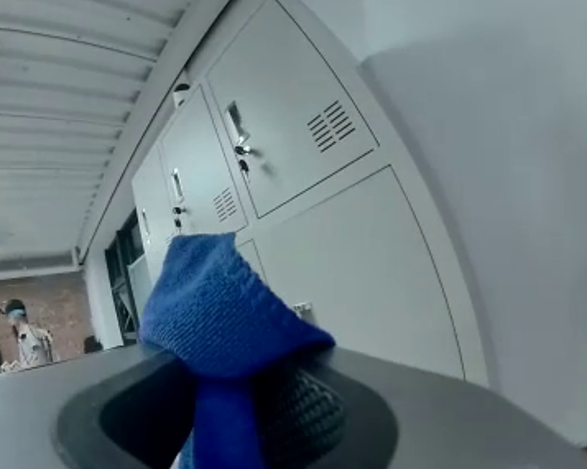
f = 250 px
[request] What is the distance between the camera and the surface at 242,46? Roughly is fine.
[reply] Approximately 47 centimetres.
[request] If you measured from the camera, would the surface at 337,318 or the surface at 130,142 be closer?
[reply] The surface at 337,318.
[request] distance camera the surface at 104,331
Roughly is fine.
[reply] Approximately 335 centimetres.
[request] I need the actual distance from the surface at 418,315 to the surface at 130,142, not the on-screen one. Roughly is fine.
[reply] Approximately 233 centimetres.
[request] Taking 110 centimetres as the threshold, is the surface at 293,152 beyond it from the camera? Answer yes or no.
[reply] No.
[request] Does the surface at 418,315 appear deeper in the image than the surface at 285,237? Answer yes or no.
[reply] No.
